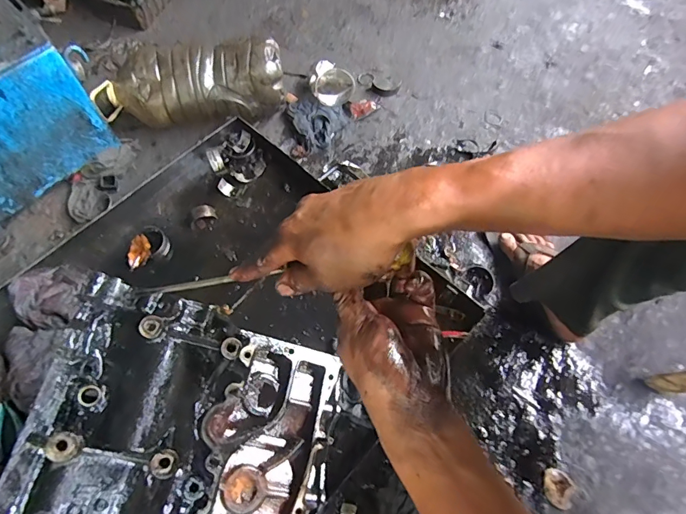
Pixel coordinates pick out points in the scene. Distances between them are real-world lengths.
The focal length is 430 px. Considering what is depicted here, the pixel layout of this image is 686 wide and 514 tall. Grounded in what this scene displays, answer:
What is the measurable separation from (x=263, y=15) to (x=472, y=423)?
1.187 metres

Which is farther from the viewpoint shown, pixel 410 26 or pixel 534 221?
pixel 410 26

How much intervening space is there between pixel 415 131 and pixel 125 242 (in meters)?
0.704

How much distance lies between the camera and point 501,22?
48.30 inches

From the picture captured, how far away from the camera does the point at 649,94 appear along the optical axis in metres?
1.148

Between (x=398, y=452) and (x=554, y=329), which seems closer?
(x=398, y=452)

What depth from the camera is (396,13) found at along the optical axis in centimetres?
123.6

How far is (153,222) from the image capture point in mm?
907

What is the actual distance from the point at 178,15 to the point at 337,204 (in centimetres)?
124.9

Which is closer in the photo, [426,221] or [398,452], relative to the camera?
[426,221]

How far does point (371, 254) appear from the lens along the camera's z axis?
0.910 feet

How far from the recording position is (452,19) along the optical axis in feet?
4.103

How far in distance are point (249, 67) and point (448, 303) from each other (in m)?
0.640

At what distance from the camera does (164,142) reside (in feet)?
3.359

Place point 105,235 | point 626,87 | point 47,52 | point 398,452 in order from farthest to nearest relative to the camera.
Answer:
point 626,87 > point 105,235 > point 47,52 > point 398,452

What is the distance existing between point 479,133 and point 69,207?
3.116 ft

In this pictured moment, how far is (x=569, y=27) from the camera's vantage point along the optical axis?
126.9 centimetres

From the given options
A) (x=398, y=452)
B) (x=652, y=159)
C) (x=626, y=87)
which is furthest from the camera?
(x=626, y=87)

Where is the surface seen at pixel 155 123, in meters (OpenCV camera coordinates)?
(-0.432, -0.309, 0.998)

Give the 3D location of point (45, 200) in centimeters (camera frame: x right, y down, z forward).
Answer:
(-65.4, -12.4, 95.2)

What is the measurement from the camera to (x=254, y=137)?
991 mm

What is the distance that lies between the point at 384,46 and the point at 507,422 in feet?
3.217

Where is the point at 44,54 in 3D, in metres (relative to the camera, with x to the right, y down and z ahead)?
(-0.508, -0.344, 0.736)
